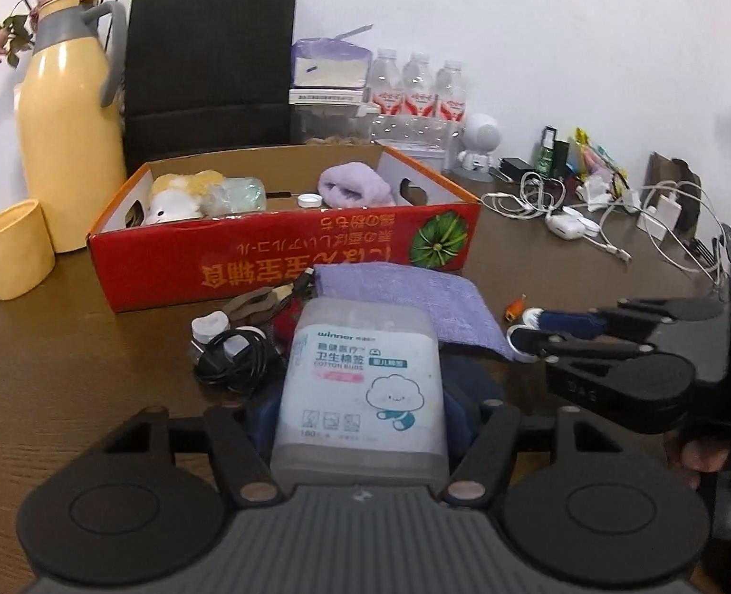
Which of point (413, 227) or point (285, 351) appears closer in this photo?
point (285, 351)

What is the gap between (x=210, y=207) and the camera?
311 millimetres

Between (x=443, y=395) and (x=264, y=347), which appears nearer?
(x=443, y=395)

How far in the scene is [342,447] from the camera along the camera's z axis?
101mm

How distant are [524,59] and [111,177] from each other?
753mm

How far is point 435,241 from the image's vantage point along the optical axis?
0.304 metres

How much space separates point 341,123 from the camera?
46.5 cm

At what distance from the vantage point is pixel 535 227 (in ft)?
1.510

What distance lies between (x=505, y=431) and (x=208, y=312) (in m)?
0.231

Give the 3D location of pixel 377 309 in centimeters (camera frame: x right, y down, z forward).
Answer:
(0.5, 0.5, 14.4)

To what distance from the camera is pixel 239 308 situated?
253 millimetres

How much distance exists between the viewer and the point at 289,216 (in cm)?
25.0

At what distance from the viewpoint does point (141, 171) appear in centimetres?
33.7

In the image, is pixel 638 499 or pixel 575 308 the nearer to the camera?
pixel 638 499

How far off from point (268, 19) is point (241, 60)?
0.230 feet

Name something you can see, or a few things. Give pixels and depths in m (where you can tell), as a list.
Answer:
- purple cloth (405, 293): 0.237 m
- dark pouch (466, 388)

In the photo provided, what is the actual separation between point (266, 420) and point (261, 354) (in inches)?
3.68

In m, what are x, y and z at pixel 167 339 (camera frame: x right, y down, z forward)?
(-0.141, 0.030, 0.224)
